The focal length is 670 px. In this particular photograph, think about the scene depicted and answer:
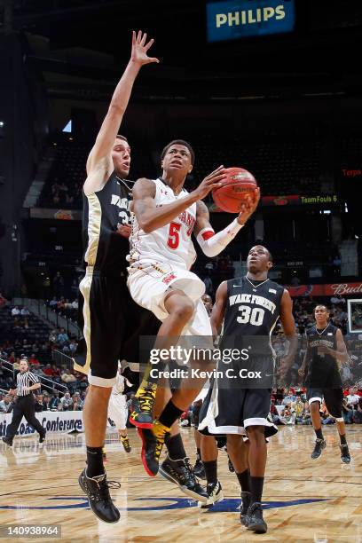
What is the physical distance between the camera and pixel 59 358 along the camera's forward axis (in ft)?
76.3

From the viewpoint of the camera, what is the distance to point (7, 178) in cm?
2848

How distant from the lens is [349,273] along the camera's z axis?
29.7 meters

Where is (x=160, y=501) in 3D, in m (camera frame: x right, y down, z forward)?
(-0.21, 2.27, 6.57)

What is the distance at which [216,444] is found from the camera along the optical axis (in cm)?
639

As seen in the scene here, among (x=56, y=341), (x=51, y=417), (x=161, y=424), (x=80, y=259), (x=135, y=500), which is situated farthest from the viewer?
(x=80, y=259)

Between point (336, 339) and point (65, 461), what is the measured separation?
193 inches

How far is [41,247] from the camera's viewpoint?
104 ft

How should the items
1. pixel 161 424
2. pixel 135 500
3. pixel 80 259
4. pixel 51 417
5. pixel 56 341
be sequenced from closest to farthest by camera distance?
pixel 161 424 → pixel 135 500 → pixel 51 417 → pixel 56 341 → pixel 80 259

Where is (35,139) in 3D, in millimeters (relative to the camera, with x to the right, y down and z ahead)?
(-6816, -6191, 31375)

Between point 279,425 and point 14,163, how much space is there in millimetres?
16286

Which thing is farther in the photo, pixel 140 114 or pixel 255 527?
pixel 140 114

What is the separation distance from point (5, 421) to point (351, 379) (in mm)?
9938

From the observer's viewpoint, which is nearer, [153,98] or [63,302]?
[63,302]

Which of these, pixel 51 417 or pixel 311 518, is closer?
pixel 311 518

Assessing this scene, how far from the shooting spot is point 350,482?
7691 mm

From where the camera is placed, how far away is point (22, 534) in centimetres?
459

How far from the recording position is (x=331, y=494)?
22.0 ft

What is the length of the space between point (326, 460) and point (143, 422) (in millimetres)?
7098

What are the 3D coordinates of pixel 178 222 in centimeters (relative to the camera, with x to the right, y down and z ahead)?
(-2, -35, 474)

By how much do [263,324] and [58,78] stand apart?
96.5ft

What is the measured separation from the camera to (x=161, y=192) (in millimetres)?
4668

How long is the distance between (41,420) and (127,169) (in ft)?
45.5
